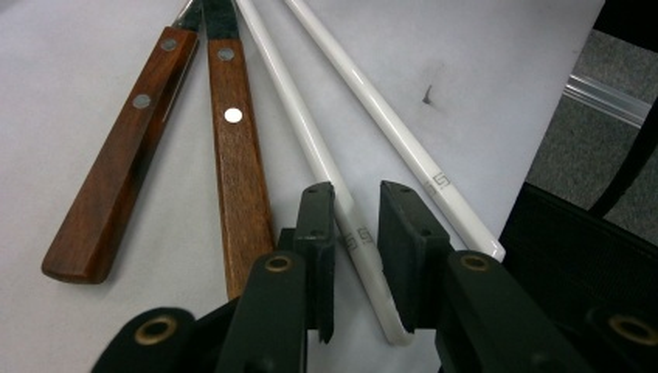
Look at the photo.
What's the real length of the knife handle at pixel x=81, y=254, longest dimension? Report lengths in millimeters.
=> 97
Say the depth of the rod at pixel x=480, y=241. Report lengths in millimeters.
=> 107
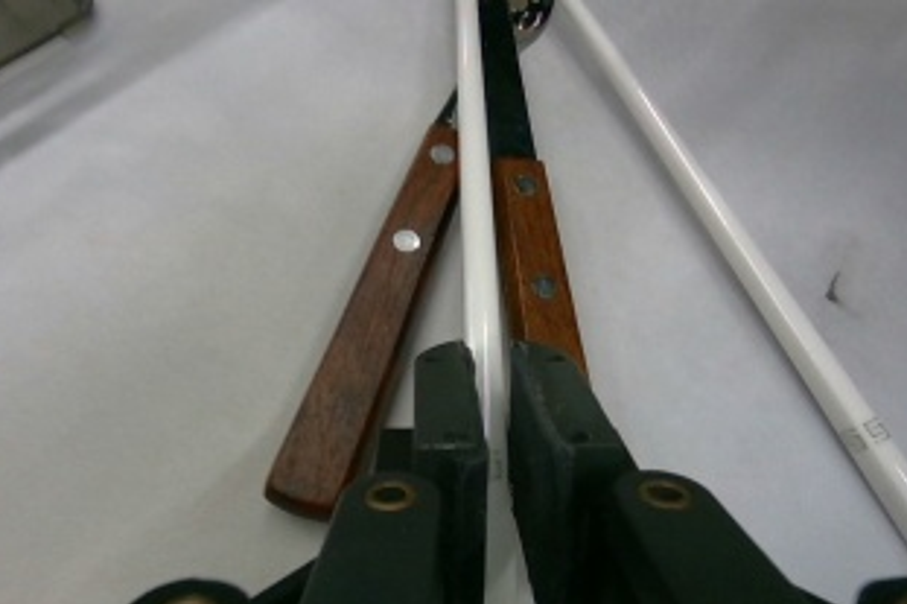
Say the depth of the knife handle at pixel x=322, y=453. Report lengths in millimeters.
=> 120
